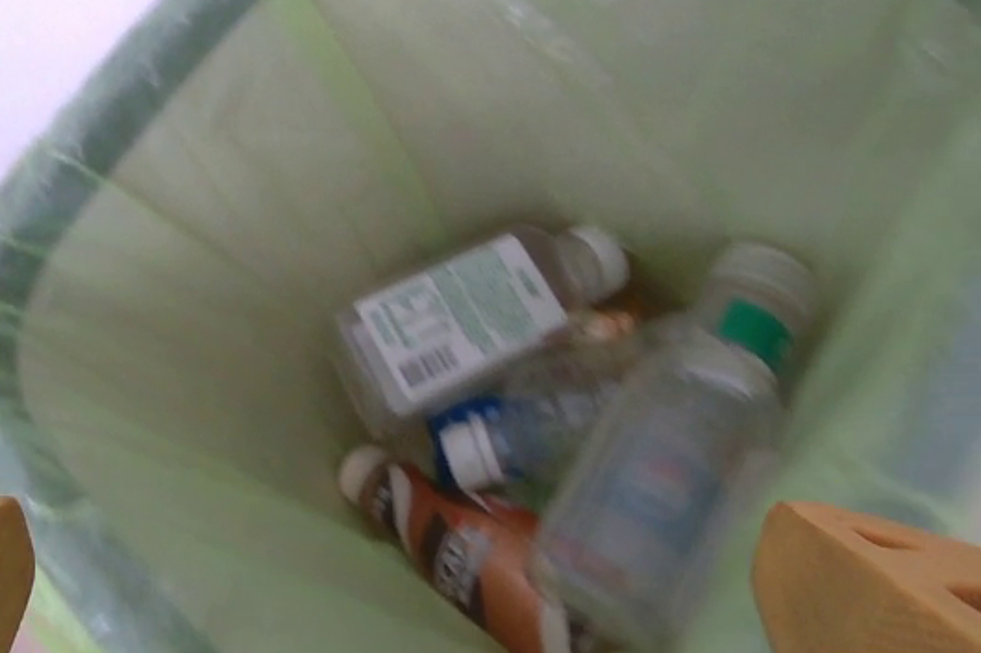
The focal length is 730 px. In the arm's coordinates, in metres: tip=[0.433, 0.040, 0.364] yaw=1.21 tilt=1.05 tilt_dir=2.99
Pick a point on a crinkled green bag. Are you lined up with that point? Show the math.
Crinkled green bag: pixel (261, 202)
Spot straight below the gripper: (599, 651)
Gap right in the image ≈ -0.102 m
Gap up in the image ≈ 0.163 m
Image right, in the arm's axes = (cos(yaw), sin(yaw)) = (cos(1.21), sin(1.21)) = (0.353, 0.936)
Image up, in the arm's axes = (-sin(yaw), cos(yaw)) = (-0.936, 0.353)
Move = gap right × image right + gap up × image up = -0.102 × (0.353, 0.936) + 0.163 × (-0.936, 0.353) = (-0.189, -0.038) m
Goal = tip + move = (0.433, 0.040) + (-0.189, -0.038) = (0.244, 0.002) m
Length of the move = √((-0.189)² + (-0.038)²) = 0.193 m
Lined up (within 0.02 m)? 0.193 ≥ 0.02, so no
